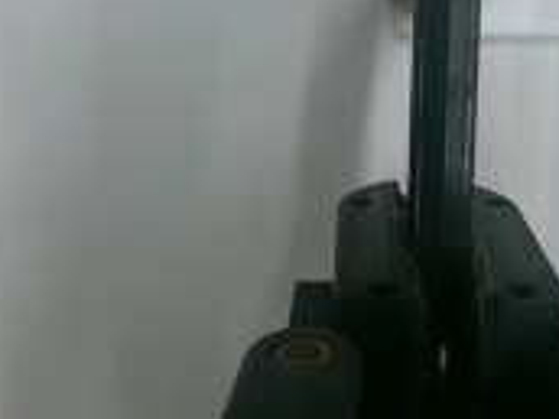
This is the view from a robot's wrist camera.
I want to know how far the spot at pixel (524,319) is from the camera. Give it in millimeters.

77 millimeters

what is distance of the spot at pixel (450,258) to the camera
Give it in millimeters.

87 millimeters

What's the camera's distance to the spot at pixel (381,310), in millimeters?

79 millimeters

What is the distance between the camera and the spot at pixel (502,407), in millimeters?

78 millimeters

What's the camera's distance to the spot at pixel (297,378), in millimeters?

71 millimeters

